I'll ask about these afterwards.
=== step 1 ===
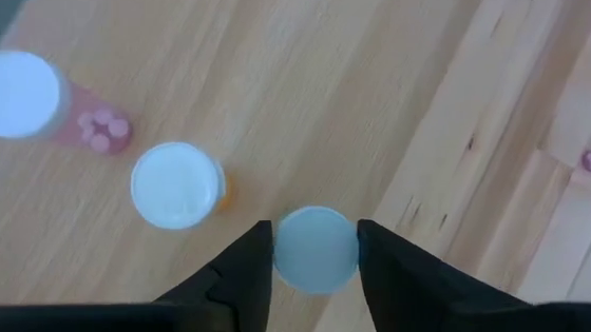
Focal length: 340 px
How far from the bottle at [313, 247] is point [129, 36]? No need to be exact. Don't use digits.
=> Five inches
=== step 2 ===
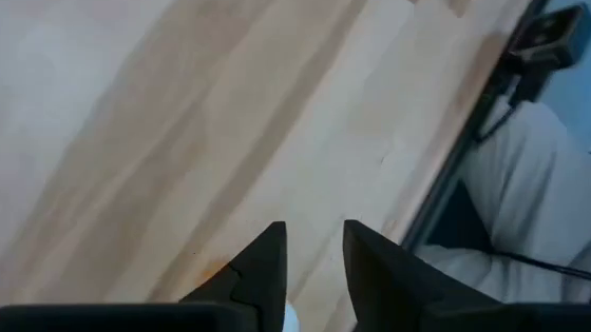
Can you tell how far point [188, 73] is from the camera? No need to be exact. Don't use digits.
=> Eight inches
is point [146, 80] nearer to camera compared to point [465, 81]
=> Yes
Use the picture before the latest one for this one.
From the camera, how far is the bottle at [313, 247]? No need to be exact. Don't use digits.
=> Four inches
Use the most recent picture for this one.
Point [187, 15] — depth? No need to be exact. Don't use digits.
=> Eight inches
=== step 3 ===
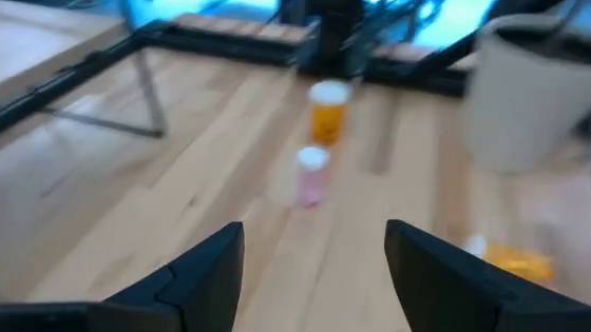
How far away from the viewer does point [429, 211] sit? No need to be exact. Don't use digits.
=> Fourteen inches
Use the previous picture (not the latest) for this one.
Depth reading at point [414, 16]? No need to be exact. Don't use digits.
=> Eleven inches
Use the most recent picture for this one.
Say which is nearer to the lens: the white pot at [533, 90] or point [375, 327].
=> Point [375, 327]
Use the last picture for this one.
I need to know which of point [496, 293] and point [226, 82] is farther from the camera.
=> Point [226, 82]
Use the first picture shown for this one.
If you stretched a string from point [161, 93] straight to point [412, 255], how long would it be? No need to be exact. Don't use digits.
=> Five inches
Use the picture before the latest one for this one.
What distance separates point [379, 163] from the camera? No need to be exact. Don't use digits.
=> Eleven inches
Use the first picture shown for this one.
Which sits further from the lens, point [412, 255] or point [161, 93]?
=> Point [161, 93]
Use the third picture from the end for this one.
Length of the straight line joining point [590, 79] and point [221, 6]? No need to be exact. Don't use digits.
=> Fourteen inches
